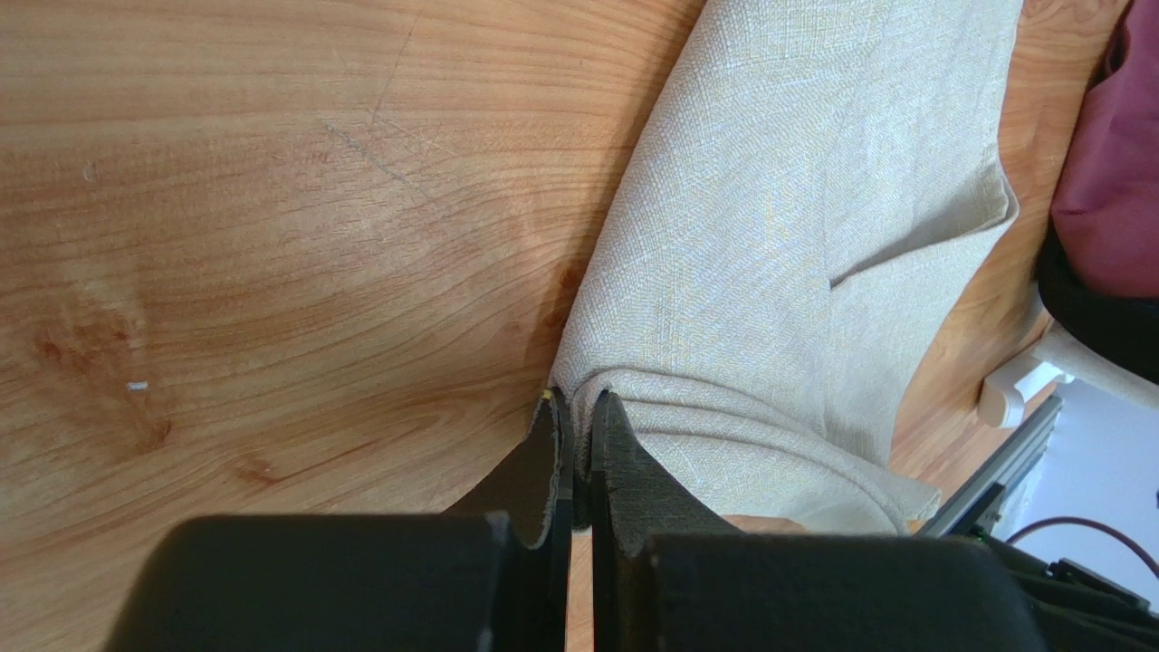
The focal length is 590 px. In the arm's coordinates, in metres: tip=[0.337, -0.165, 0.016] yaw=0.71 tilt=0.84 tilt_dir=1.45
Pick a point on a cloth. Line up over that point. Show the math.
Cloth: at (815, 206)
Spot straight below the gripper: (561, 392)
Error right in the image ≈ 0.100 m
Error up in the image ≈ 0.042 m
Image right, in the arm's axes = (cos(yaw), sin(yaw)) = (cos(0.71), sin(0.71)) = (0.758, 0.652)
Image up, in the arm's axes = (-sin(yaw), cos(yaw)) = (-0.652, 0.758)
Move = error right · image right + error up · image up = 0.100 · (0.758, 0.652) + 0.042 · (-0.652, 0.758) = (0.048, 0.097) m
Goal = tip + move = (0.337, -0.165) + (0.048, 0.097) = (0.385, -0.068) m
Length of the move = √(0.048² + 0.097²) = 0.108 m
Already lined up (within 0.02 m)? 0.108 ≥ 0.02, so no
